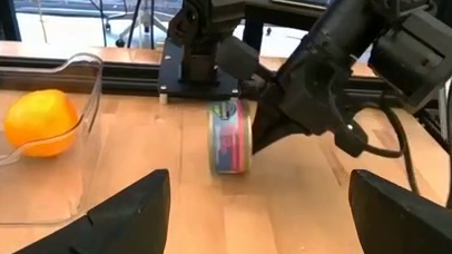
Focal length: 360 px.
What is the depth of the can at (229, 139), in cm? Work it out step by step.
Actual size ~ 8.5 cm
Edges: (228, 100), (231, 173)
Apparent size = sqrt((231 - 228)**2 + (173 - 100)**2) = 73 px
Distance = focal length * actual size / apparent size = 360 * 8.5 / 73 = 41.9 cm
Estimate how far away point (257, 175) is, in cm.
43.8
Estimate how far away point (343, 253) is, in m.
0.354
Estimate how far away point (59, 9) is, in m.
2.851
